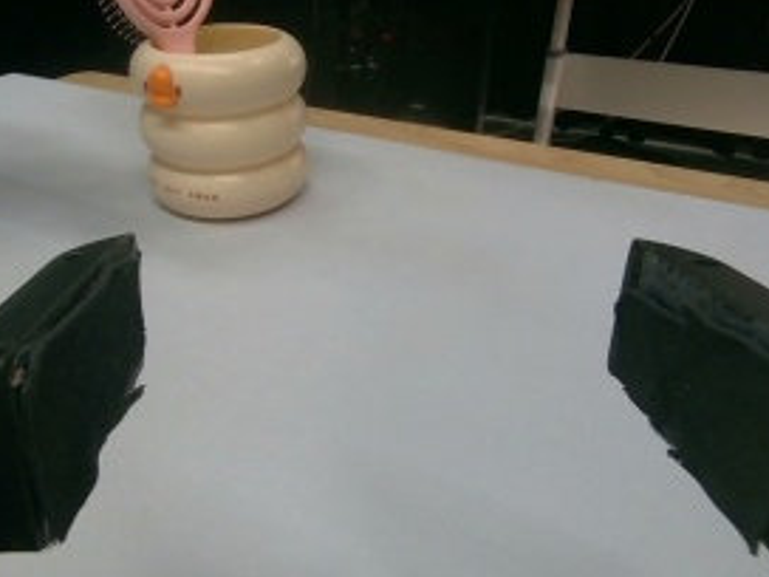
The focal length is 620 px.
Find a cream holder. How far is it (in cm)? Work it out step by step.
Location: (221, 108)
Edge pixels: (144, 122), (305, 118)
Size in pixels = sqrt((305 - 144)^2 + (122 - 118)^2) = 161 px
Actual size: about 9.3 cm
Depth = focal length * actual size / size in pixels = 620 * 9.3 / 161 = 35.8 cm
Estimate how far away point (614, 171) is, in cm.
47.2
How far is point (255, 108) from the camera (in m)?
0.340
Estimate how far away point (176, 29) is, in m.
0.333
